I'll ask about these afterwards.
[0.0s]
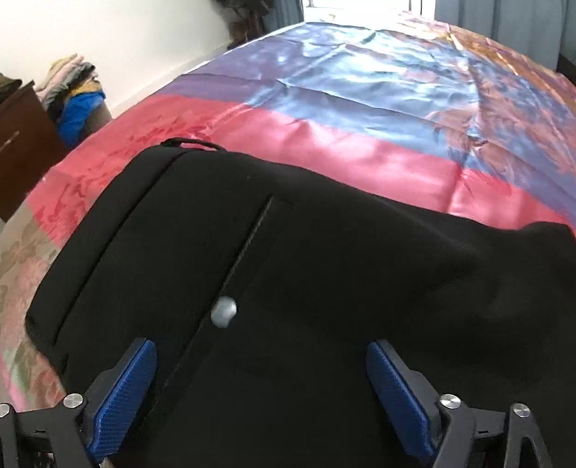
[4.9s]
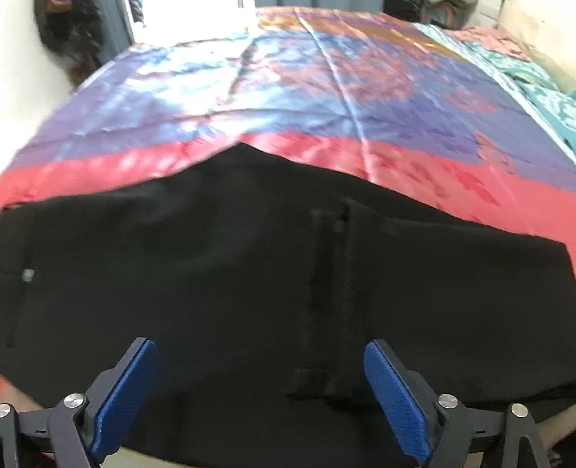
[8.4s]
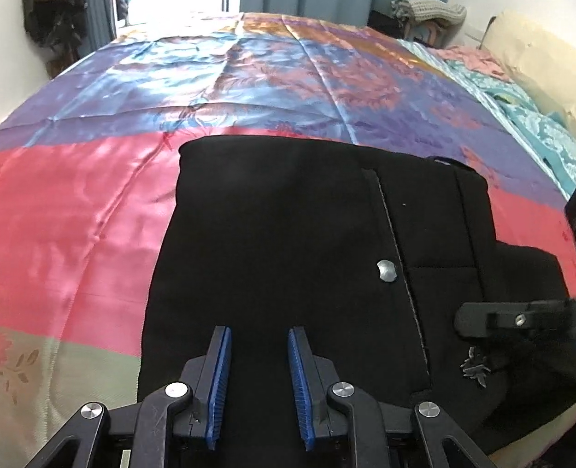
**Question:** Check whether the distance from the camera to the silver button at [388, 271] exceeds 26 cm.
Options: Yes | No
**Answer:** No

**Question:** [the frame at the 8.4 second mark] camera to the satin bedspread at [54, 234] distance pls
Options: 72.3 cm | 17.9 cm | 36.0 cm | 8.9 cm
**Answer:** 17.9 cm

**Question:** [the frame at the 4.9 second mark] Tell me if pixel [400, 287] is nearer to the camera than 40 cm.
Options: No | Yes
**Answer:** Yes

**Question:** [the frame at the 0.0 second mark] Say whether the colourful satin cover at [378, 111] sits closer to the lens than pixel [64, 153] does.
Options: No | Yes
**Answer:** Yes

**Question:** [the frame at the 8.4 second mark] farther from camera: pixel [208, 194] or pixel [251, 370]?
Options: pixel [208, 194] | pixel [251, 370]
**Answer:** pixel [208, 194]

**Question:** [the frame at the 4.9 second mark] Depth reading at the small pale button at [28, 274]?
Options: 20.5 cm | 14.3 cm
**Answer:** 20.5 cm

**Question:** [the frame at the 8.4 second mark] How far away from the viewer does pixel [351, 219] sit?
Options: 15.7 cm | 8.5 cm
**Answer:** 15.7 cm

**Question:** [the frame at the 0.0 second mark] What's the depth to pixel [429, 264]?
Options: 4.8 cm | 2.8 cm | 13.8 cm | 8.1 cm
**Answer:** 13.8 cm

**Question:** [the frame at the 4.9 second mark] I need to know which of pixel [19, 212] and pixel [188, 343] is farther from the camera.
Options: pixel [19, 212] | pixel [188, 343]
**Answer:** pixel [19, 212]

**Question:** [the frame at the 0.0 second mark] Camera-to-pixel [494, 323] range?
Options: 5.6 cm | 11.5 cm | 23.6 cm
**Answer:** 11.5 cm

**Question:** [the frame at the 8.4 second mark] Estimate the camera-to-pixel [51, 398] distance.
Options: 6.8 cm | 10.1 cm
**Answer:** 10.1 cm

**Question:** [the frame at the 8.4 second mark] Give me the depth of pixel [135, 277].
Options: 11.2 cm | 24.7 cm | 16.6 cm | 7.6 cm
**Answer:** 16.6 cm

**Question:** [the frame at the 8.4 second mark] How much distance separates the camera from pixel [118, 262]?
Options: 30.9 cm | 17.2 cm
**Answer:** 17.2 cm

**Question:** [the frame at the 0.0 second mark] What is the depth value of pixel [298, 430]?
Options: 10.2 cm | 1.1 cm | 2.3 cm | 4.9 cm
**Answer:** 10.2 cm

